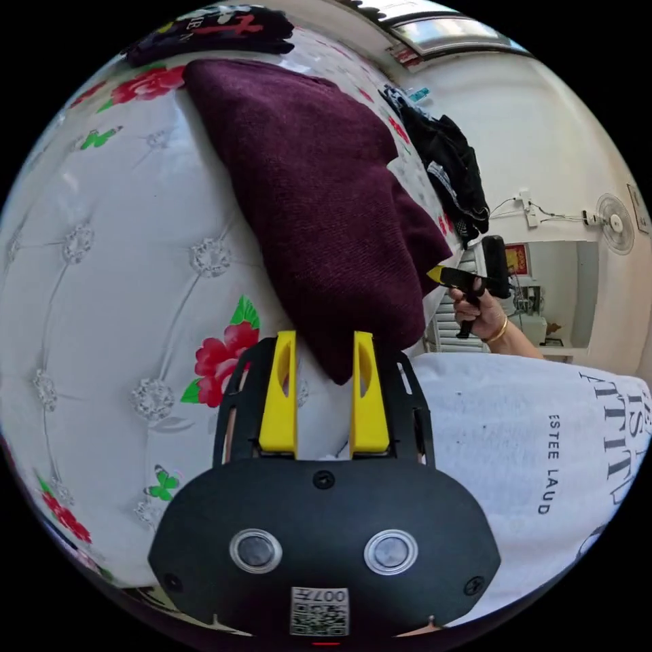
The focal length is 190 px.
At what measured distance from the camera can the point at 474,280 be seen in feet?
0.818

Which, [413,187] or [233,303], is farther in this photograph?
[413,187]

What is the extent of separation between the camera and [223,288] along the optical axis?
13.0 centimetres

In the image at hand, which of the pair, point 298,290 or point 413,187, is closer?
point 298,290

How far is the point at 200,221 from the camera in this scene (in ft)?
0.368

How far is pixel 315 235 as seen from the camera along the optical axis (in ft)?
0.421

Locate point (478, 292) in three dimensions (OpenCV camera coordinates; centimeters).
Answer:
(24.4, -6.3, 25.1)

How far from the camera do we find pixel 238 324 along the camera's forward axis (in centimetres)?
14.0

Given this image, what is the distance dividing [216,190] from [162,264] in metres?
0.075

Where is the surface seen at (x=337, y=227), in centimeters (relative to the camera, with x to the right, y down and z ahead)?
(0.8, -8.0, 13.6)

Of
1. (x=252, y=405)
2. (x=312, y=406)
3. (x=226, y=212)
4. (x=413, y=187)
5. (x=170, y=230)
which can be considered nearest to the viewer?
(x=252, y=405)

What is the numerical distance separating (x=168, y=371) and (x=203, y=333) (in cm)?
3.9

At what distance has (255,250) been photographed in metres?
0.144

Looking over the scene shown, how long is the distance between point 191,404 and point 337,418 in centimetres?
15.6

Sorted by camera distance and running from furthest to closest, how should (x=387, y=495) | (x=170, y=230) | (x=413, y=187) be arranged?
(x=413, y=187) > (x=170, y=230) > (x=387, y=495)

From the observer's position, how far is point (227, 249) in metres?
0.129

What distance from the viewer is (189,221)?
0.107m

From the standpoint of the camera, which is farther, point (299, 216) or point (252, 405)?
point (299, 216)

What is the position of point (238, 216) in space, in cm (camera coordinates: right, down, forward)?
(-7.3, -9.4, 13.1)

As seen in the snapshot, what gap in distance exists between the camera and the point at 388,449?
6.2 cm

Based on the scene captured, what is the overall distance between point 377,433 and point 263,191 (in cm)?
15.9

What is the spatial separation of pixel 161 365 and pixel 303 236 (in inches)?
5.34

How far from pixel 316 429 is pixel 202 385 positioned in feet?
0.420
